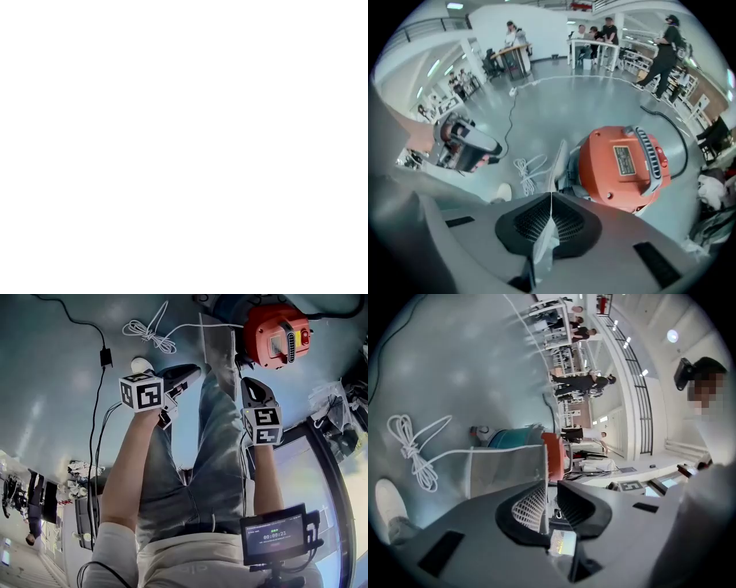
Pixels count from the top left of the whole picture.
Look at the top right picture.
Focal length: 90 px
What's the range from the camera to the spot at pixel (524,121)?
87.9 centimetres.

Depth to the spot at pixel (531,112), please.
94.4 centimetres.

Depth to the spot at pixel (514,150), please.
71.2 centimetres.

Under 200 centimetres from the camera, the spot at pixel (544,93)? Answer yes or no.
Yes.

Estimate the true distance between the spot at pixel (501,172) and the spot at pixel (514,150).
21.4 centimetres.

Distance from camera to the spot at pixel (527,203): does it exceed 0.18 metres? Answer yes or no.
No.

